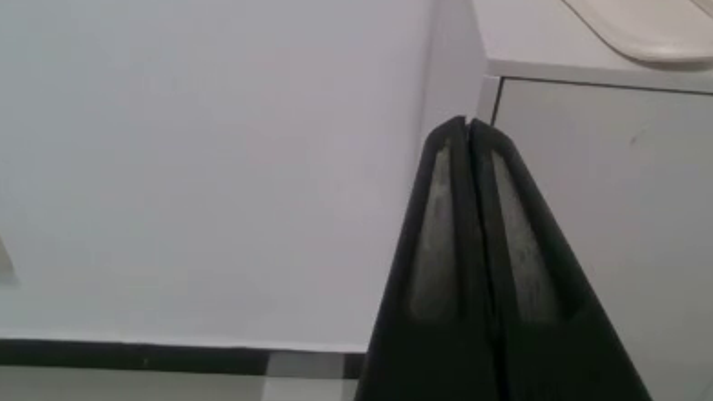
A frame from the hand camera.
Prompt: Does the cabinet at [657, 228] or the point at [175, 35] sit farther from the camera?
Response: the point at [175, 35]

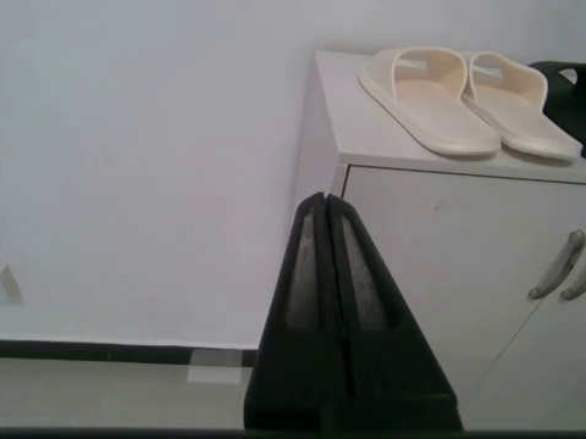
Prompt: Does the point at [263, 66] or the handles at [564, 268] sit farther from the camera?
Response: the point at [263, 66]

